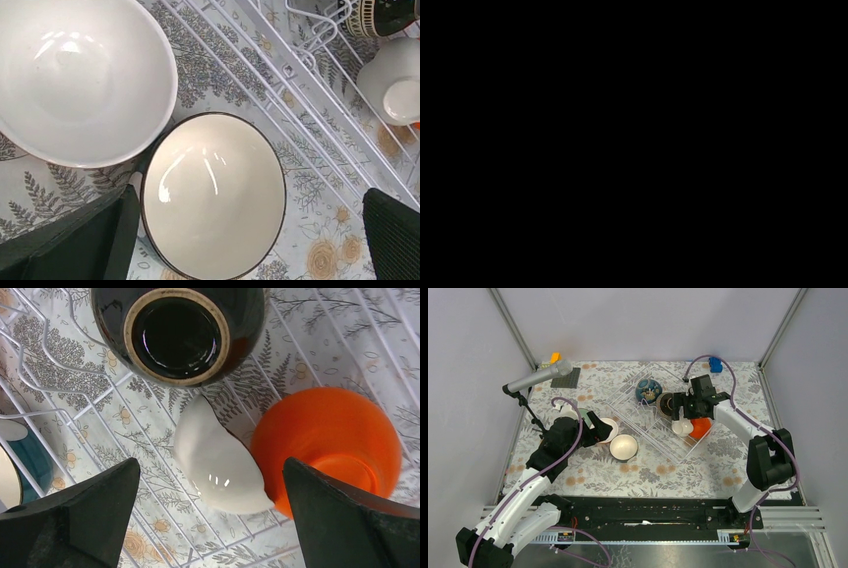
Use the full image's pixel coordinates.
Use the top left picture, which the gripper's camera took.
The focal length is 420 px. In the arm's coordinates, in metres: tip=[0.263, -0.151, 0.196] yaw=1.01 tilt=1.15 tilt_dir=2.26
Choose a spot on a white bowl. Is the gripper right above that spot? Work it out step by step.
White bowl: at (71, 71)
Where the gripper would land: (98, 202)
Gap right in the picture ≈ -0.028 m
Gap up in the picture ≈ 0.089 m
Picture right, in the arm's axes = (cos(yaw), sin(yaw)) = (cos(1.01), sin(1.01)) = (0.532, 0.847)
Picture up, in the arm's axes = (-sin(yaw), cos(yaw)) = (-0.847, 0.532)
Move = gap right · picture right + gap up · picture up = -0.028 · (0.532, 0.847) + 0.089 · (-0.847, 0.532) = (-0.090, 0.024) m
Target = tip + move = (0.263, -0.151) + (-0.090, 0.024) = (0.173, -0.127) m
Length of the move = √((-0.090)² + 0.024²) = 0.093 m
Lined up (within 0.02 m)? 0.093 ≥ 0.02, so no
